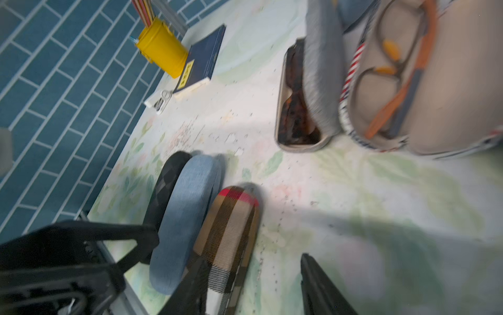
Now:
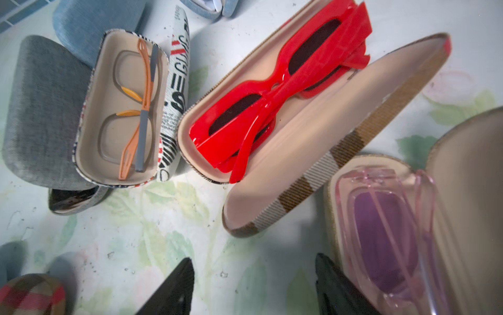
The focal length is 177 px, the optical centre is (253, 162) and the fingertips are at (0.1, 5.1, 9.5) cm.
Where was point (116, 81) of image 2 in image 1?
[380, 33]
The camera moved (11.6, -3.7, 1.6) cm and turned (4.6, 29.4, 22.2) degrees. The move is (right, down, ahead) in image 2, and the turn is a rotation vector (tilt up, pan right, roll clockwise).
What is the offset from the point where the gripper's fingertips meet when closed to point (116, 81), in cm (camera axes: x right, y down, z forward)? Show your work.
In image 1: (380, 33)
Lens distortion: small
Corrected for the turn = (380, 33) rotated by (-4.6, -29.4, -22.2) degrees = (229, 52)
Shift in x = 229 − 116 = 113 px
Pixels from centre = 229 − 253 = -24 px
Depth = (focal length × move right − pixels from centre × move ahead) ÷ shift = (177 × 11.6 − (-24) × 1.6) ÷ 113 = (2053.2 − (-38.4)) ÷ 113 = 2091.6 ÷ 113 = 18.5 cm
Right of the camera ≈ -14.3 cm
Down from the camera ≈ -8.0 cm
From the fingertips = (right, down, depth) − fingertips = (-14.3, -8.0, 18.5) − (0.1, 5.1, 9.5) = (-14.4, -13.1, 9.0) cm
Would the fingertips close on that exact spot? no
